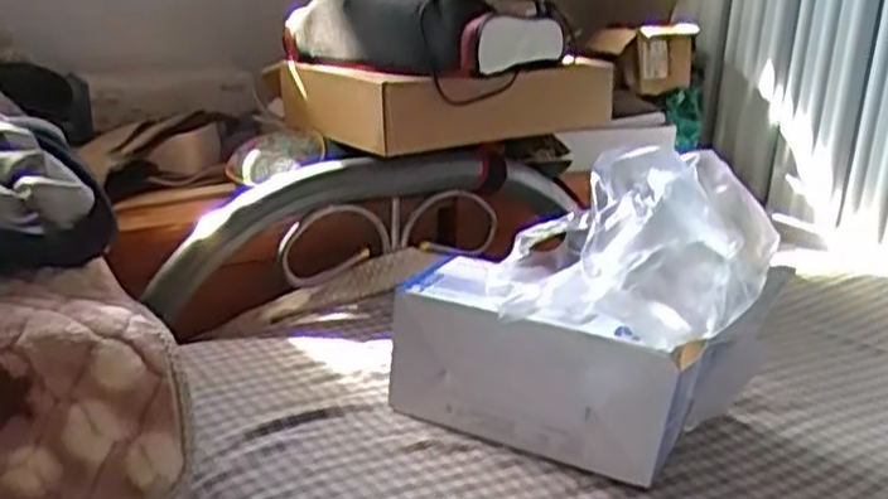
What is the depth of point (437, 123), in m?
1.136
